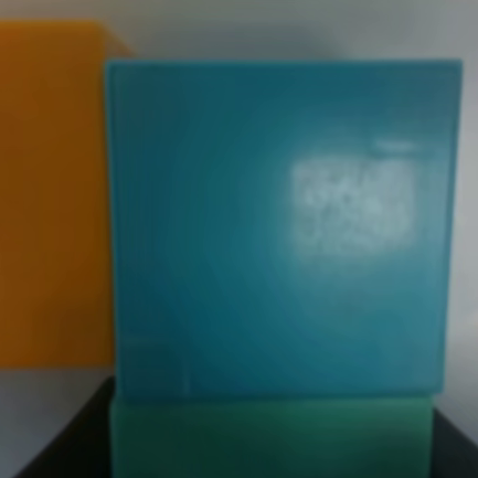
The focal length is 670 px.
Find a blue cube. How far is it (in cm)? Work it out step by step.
Pixel: (283, 229)
Endpoints: (113, 231), (449, 231)
Size in the image = 449 − 113 = 336 px
True size ≈ 4.1 cm
Depth = focal length × true size / size in the image = 670 × 4.1 / 336 = 8.2 cm
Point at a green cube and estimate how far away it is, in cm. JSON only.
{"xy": [271, 445], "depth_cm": 8.6}
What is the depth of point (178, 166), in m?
0.08
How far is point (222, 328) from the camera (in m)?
0.08
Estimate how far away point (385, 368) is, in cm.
8.6
